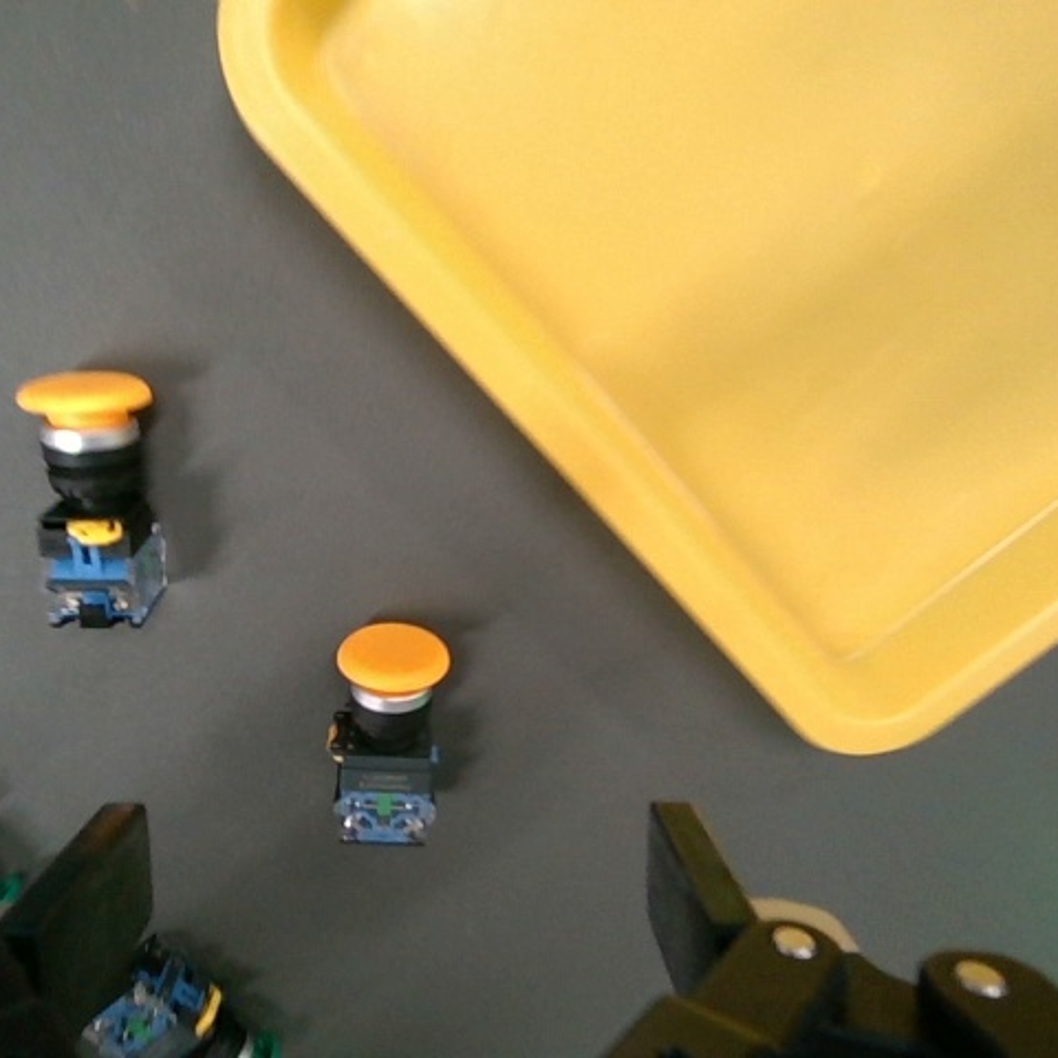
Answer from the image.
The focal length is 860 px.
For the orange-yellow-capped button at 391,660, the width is 1.5 inches.
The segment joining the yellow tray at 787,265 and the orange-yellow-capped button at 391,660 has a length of 7.3 inches.
